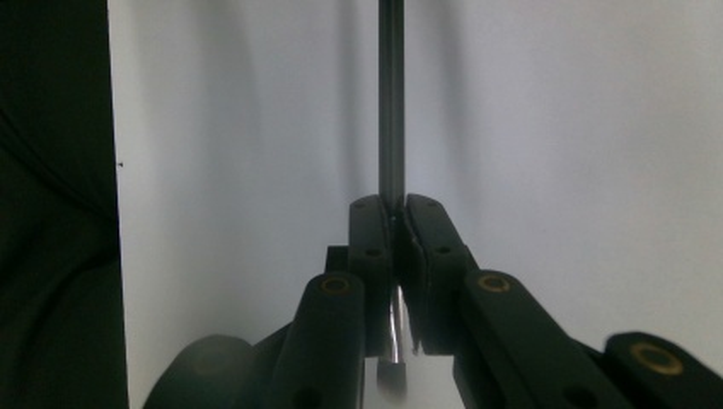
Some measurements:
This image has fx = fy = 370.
Between the point at <138, 351> and the point at <566, 351>, the object deeper in the scene is the point at <138, 351>.
From the look of it, the point at <309, 96> is one hundred sixty-one millimetres from the camera.
The point at <181, 271> lies at roughly one hundred fifty-seven millimetres from the camera.
